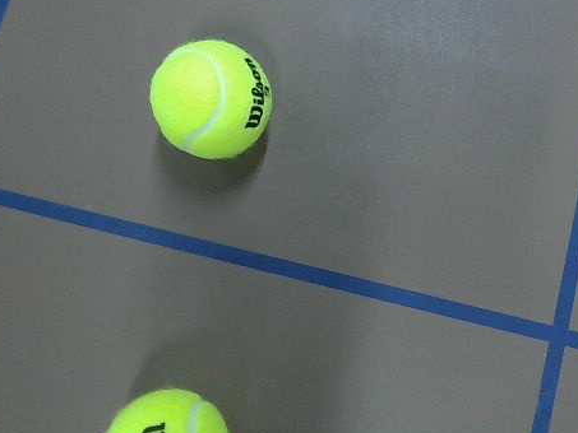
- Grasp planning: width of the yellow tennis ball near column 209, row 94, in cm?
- 6.6 cm
